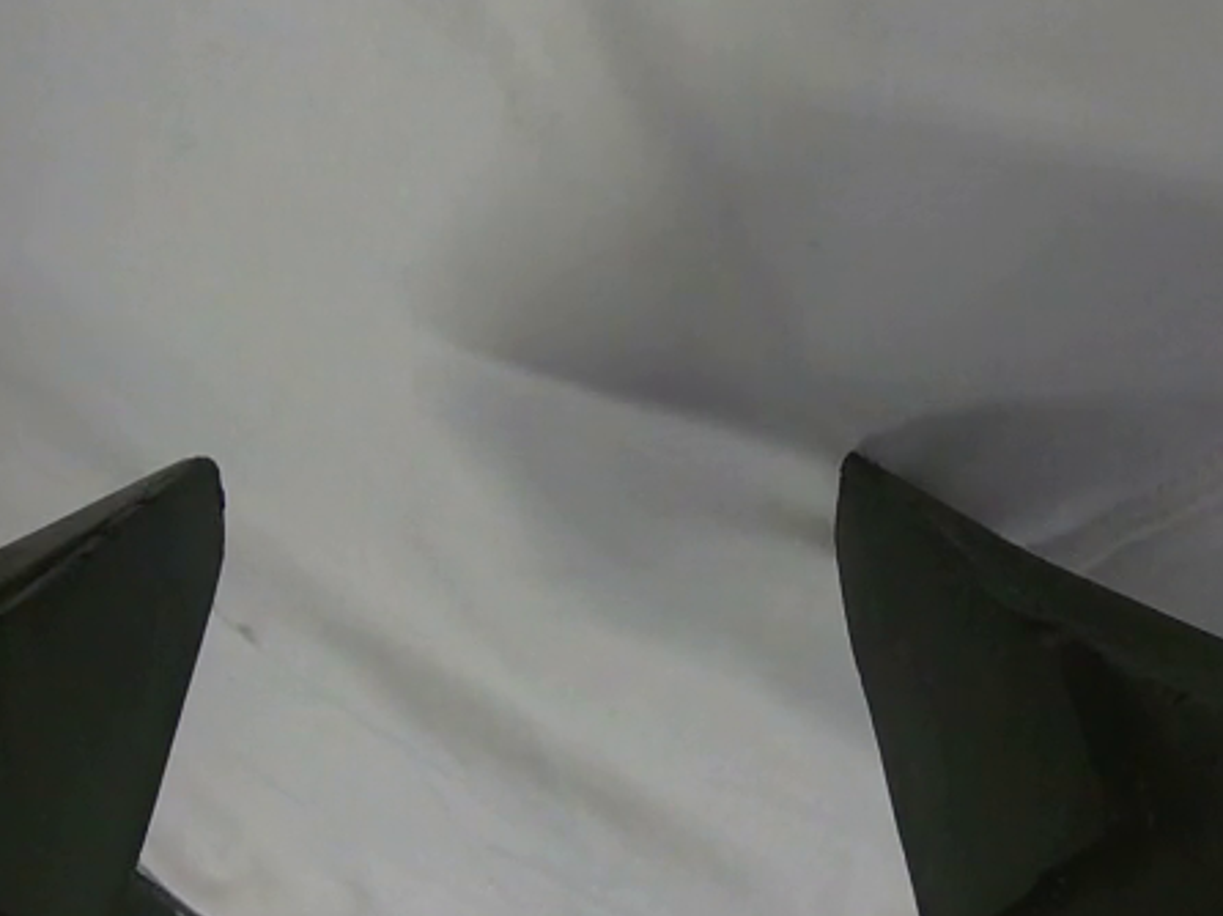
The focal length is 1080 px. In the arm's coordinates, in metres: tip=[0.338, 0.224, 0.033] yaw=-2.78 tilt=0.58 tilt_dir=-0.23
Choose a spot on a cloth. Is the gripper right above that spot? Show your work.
Cloth: pixel (516, 127)
Spot straight below the gripper: (597, 410)
Offset right in the image ≈ -0.013 m
Offset up in the image ≈ 0.043 m
Image right, in the arm's axes = (cos(yaw), sin(yaw)) = (cos(-2.78), sin(-2.78)) = (-0.935, -0.354)
Image up, in the arm's axes = (-sin(yaw), cos(yaw)) = (0.354, -0.935)
Move = offset right × image right + offset up × image up = -0.013 × (-0.935, -0.354) + 0.043 × (0.354, -0.935) = (0.027, -0.036) m
Target = tip + move = (0.338, 0.224) + (0.027, -0.036) = (0.365, 0.188) m
Length of the move = √(0.027² + (-0.036)²) = 0.045 m
Lined up (within 0.02 m)? 0.045 ≥ 0.02, so no
